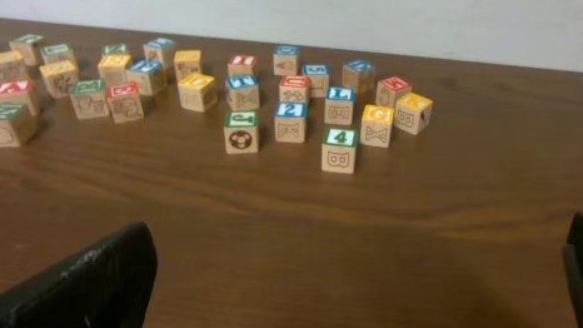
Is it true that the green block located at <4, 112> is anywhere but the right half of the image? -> yes
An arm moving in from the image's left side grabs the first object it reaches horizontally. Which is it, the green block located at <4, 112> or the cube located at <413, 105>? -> the green block
